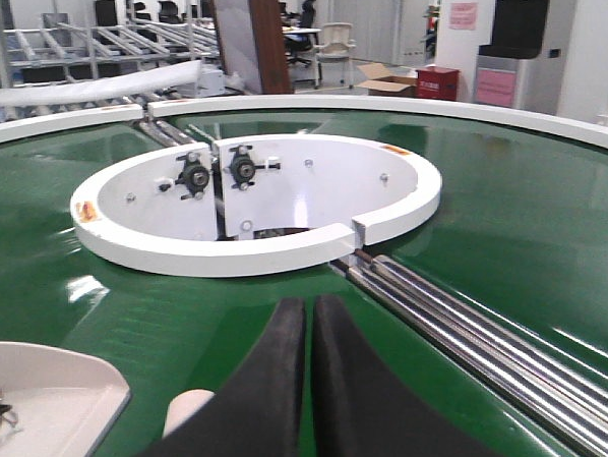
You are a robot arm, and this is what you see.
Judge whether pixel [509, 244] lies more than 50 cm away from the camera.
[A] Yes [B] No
[A]

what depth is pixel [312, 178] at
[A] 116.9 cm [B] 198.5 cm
[A]

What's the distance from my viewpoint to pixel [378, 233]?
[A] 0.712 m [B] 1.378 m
[A]

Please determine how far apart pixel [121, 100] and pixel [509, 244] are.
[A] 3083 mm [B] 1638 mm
[B]

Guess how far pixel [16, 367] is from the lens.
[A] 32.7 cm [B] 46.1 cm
[B]

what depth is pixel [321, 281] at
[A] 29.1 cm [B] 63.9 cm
[B]

